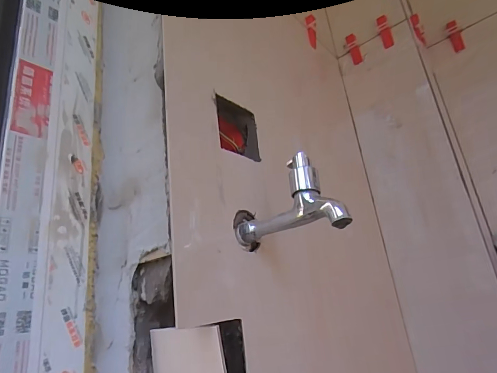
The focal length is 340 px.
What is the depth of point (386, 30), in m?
0.749
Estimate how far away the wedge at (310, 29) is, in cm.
73.5
